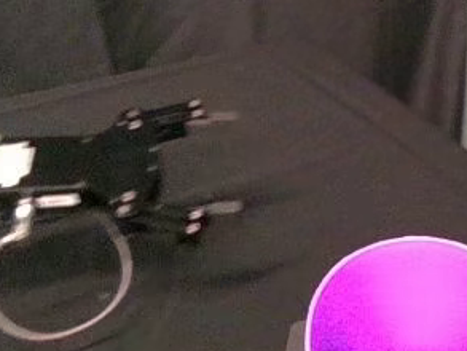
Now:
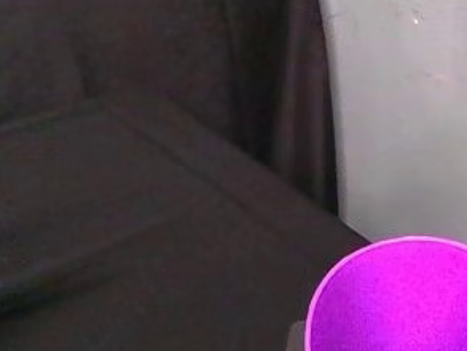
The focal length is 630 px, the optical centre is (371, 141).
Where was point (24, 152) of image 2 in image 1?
[209, 85]
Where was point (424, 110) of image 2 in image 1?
out of view
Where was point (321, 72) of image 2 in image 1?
[461, 40]
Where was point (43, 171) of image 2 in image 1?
[228, 102]
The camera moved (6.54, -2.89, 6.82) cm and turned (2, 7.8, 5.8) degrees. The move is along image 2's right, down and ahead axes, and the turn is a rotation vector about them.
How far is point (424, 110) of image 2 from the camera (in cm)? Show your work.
In image 1: out of view, so can't triangulate
Depth ≈ 83.2 cm
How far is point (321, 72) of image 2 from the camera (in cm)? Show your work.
In image 1: (461, 40)
Lens distortion: small
With the camera's turn undone = (461, 40) rotated by (-2, -7.8, -5.8) degrees = (365, 59)
Parallax in x = 365 - 321 = 44 px
Pixels from centre = 365 - 371 = -6 px
Depth = (focal length · move right - pixels from centre · move ahead) / parallax = (630 · 6.54 - (-6) · 6.82) / 44 = (4120.2 - (-40.92)) / 44 = 4161.12 / 44 = 94.6 cm
